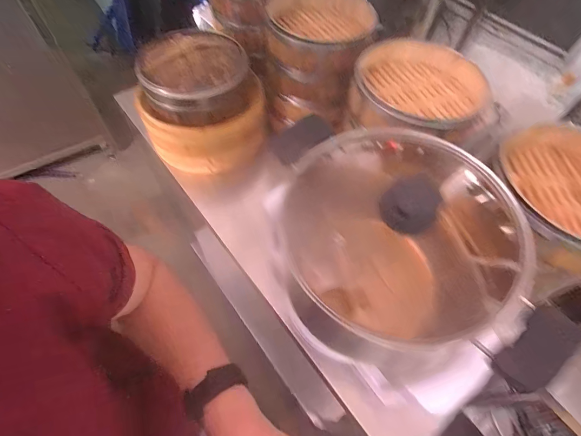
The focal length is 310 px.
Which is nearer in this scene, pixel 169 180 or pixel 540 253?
pixel 540 253

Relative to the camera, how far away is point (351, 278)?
531 millimetres

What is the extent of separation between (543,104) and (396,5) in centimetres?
59.6

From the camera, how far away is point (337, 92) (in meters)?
0.651

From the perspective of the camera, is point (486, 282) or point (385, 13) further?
point (385, 13)

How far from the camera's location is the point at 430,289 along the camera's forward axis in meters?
0.484

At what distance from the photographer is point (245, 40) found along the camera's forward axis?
0.775 m

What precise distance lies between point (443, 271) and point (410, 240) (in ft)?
0.213

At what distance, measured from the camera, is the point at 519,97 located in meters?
1.065

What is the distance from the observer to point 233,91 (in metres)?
0.596

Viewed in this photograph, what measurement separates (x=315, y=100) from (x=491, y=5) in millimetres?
776

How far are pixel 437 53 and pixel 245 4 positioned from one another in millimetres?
413

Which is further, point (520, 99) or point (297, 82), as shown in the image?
point (520, 99)

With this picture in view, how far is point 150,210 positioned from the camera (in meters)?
2.052

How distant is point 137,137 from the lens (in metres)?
1.885

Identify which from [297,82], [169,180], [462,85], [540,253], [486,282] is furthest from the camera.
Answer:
[169,180]

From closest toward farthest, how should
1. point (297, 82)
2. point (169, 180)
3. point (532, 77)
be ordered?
point (297, 82) < point (532, 77) < point (169, 180)

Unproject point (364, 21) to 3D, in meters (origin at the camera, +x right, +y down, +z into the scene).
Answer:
(0.149, -0.392, 0.620)

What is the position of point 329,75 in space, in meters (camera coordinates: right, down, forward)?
(0.076, -0.281, 0.611)

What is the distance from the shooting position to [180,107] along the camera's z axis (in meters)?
0.597

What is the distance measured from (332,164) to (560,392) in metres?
1.317

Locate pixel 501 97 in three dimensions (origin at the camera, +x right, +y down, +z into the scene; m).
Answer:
(0.750, -0.430, 1.102)

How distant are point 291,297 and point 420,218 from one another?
298mm
